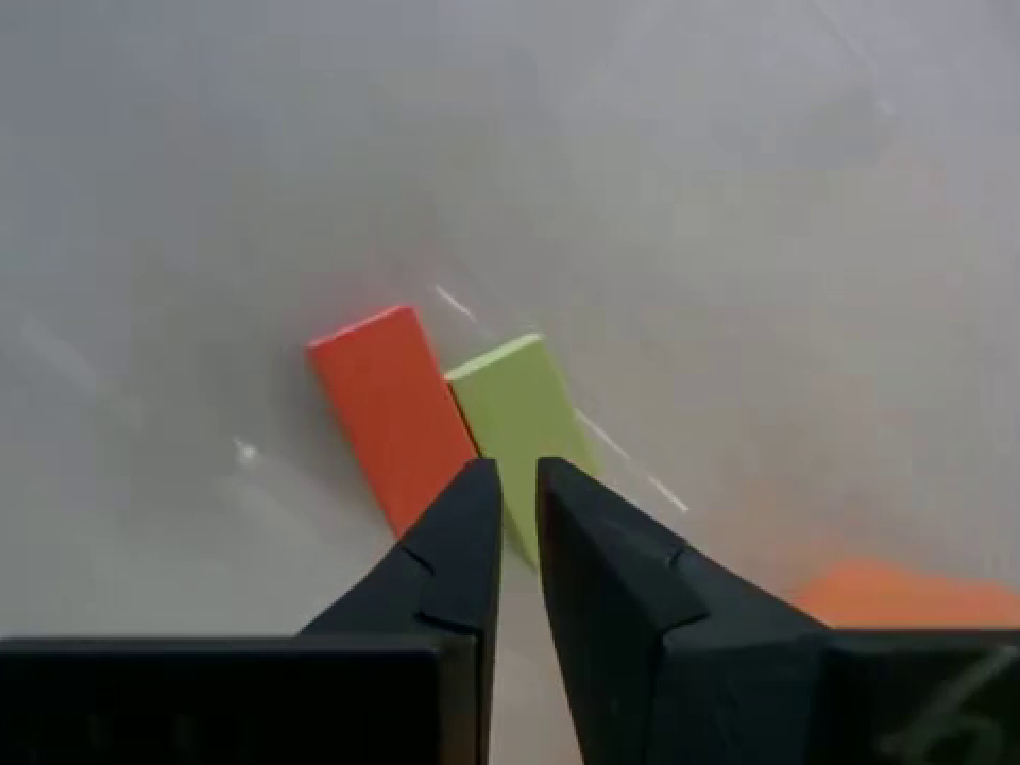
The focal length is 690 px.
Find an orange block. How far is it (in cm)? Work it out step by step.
Pixel: (372, 360)
Opposite edges: (349, 441), (452, 395)
Apparent size = √((452 - 349)² + (441 - 395)²) = 113 px
Physical size ≈ 3.0 cm
Depth = focal length · physical size / apparent size = 690 · 3.0 / 113 = 18.3 cm
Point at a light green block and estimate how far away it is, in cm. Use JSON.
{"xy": [508, 389], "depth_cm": 18.9}
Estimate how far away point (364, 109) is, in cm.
19.0
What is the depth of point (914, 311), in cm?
22.7
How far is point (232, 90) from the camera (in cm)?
18.3
